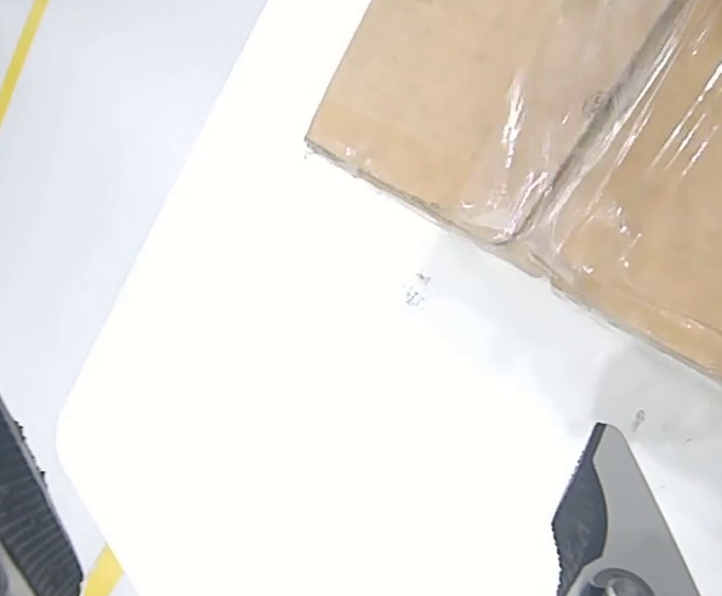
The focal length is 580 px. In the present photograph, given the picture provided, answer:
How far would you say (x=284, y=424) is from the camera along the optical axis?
0.47 m

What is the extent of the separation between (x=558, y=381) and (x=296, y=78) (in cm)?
32.8

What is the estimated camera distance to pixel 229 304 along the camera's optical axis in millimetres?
520

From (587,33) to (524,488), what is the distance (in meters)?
0.26

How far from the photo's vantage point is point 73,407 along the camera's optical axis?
2.039 feet

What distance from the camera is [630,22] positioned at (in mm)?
216

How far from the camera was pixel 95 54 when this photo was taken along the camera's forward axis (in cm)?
175.4

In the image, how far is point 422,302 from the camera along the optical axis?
0.43 metres

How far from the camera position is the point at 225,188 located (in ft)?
1.78

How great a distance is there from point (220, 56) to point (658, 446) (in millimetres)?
1405

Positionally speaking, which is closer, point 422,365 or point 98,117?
point 422,365

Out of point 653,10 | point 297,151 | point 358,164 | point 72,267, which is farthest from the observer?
point 72,267

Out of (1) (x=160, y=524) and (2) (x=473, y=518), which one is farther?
(1) (x=160, y=524)

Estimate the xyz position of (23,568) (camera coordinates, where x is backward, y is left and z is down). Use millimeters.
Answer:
(-83, 55, 43)

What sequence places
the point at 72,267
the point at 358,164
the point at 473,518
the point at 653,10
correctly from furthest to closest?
the point at 72,267 → the point at 473,518 → the point at 358,164 → the point at 653,10

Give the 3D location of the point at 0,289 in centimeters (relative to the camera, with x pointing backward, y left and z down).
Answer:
(-188.3, 122.5, -4.3)

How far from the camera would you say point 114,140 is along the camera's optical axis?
1.65 meters

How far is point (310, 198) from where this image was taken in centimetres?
49.2

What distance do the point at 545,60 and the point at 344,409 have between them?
28.5cm

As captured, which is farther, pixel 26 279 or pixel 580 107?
pixel 26 279

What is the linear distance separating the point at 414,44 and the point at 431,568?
320mm

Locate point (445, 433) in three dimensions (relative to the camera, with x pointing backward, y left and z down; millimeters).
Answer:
(-401, -59, 94)

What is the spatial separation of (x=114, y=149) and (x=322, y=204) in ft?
4.50
